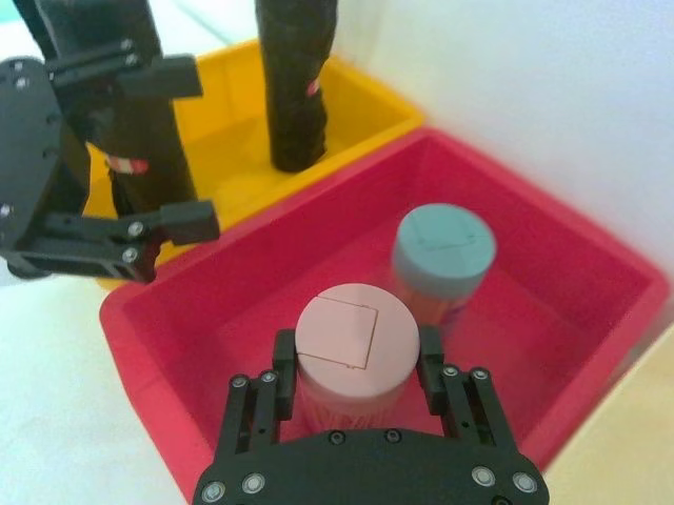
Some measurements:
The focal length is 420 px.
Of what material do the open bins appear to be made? The open bins appear to be made of plastic.
For pixel (546,26) and pixel (24,100), whose distance to the camera is larger? I'd go with pixel (546,26).
Compared with the spot at (298,76), is pixel (151,15) farther from the camera? nope
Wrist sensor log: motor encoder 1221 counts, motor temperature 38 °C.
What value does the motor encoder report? The motor encoder reports 1221 counts.
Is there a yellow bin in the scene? Yes, there is.
Looking at this photo, is pixel (54,284) or pixel (70,126) farther from where the picture was taken? The more distant is pixel (54,284).
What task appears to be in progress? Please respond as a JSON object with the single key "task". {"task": "using a gripper to pick up or place a lidded item in a bin"}
Is the pink-lidded jar at (350,342) less than 8 centimeters from the camera? nope
